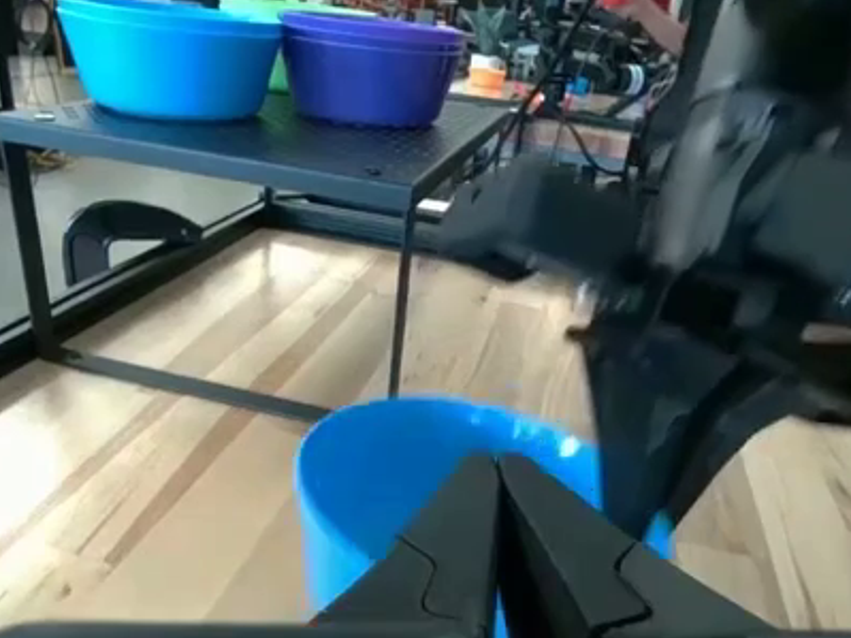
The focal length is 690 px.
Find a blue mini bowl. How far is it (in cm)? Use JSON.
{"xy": [203, 84], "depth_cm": 37.0}
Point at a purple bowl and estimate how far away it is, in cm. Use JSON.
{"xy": [359, 84], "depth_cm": 40.8}
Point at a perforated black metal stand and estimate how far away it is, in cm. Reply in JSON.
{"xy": [363, 171], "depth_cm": 32.4}
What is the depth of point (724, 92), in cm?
21.3
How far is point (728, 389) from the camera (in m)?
0.225
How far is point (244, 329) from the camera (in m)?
0.467
